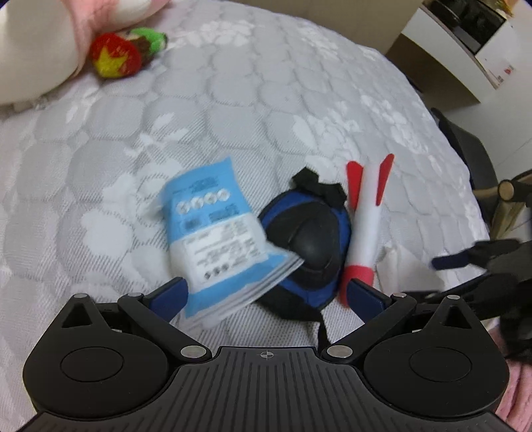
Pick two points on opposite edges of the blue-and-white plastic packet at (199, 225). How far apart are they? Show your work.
Physical size ≈ 10.6 cm
Opposite edges: (168, 182), (253, 301)
Size in the image = √((253 − 168)² + (301 − 182)²) = 146 px
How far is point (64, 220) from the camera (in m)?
0.161
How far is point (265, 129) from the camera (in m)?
0.283
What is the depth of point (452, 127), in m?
0.643
